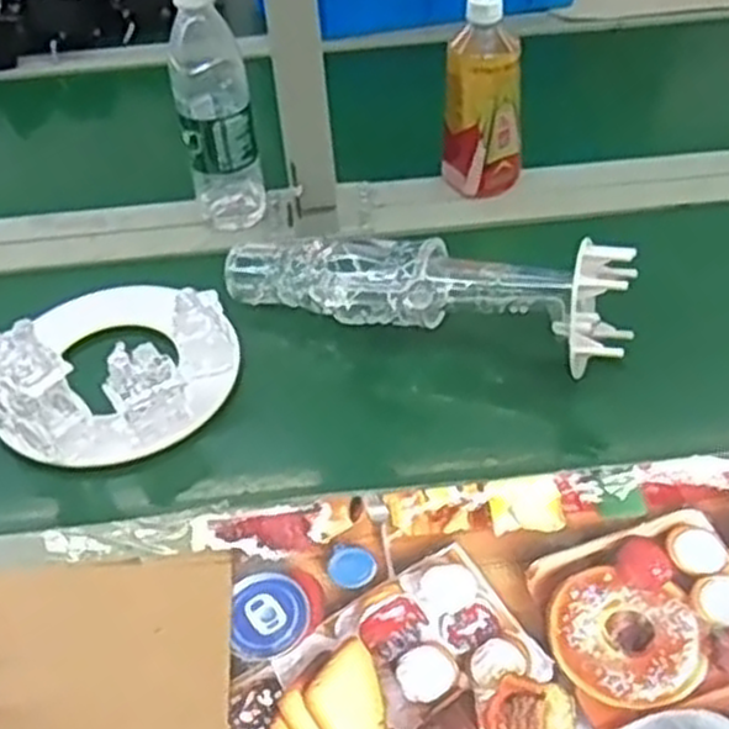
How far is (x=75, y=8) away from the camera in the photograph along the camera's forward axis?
1.153 metres

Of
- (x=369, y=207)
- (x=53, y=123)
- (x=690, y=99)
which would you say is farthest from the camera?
(x=690, y=99)

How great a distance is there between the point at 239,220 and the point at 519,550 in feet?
1.396

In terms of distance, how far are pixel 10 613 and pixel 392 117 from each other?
771mm

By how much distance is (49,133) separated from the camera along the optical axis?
122.7cm

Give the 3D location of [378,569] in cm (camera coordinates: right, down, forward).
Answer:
(0.9, 13.3, 61.7)

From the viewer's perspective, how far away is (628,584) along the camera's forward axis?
601 millimetres

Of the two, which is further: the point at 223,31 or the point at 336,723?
the point at 223,31

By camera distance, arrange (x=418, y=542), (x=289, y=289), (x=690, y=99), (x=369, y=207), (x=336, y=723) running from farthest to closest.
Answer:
1. (x=690, y=99)
2. (x=369, y=207)
3. (x=289, y=289)
4. (x=418, y=542)
5. (x=336, y=723)

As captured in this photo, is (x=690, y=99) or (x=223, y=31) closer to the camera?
(x=223, y=31)

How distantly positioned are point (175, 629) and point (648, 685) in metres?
0.286

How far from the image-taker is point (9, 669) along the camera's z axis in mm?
574

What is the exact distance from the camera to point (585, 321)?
2.318 ft

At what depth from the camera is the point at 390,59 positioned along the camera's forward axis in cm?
114.1

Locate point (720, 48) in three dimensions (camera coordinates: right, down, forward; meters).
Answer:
(0.589, -0.521, 1.542)

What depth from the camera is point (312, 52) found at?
76.5cm

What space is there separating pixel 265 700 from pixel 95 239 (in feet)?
1.626

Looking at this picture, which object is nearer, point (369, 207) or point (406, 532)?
point (406, 532)

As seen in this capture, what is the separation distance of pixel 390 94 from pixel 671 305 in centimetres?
42.3

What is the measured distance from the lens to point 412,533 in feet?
2.083

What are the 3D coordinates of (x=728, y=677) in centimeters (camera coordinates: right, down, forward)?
(21.4, 18.4, 55.3)

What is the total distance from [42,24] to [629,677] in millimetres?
986

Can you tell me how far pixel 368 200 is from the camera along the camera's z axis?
36.15 inches
